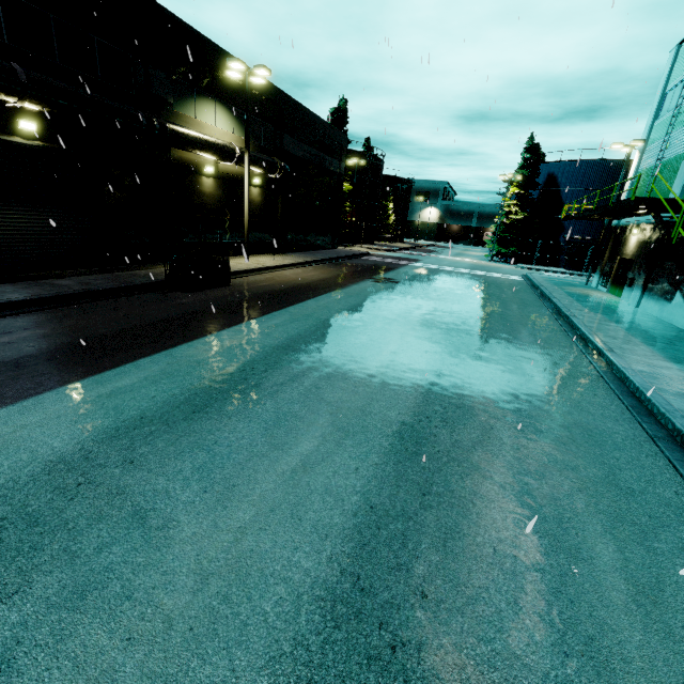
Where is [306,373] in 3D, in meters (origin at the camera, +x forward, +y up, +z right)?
(7.38, -0.68, -0.77)

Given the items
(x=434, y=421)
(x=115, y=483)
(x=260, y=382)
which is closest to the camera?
(x=115, y=483)

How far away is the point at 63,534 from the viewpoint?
11.0 feet

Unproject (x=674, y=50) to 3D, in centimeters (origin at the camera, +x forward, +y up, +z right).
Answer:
(2100, 1788, 2044)

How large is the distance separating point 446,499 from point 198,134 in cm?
1914

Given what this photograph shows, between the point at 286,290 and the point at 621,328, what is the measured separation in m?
13.7

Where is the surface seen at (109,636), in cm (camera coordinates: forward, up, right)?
(262, -226, -178)

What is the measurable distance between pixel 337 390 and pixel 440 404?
2.04m

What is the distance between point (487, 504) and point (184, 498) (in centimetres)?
366

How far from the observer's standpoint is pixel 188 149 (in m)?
16.5

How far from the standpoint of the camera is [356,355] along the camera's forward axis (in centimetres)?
867

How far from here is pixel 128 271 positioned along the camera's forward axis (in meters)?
14.6

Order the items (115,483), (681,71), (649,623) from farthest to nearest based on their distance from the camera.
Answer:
(681,71), (115,483), (649,623)

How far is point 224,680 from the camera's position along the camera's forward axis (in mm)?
2443

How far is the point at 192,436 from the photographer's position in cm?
499

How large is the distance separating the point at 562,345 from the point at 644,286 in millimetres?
11731

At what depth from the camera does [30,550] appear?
3.19m

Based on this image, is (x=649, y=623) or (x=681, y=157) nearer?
(x=649, y=623)

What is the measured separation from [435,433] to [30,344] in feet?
28.3

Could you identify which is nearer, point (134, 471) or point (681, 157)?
point (134, 471)

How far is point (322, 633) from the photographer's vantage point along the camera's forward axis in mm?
2779

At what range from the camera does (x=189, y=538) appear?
346 centimetres
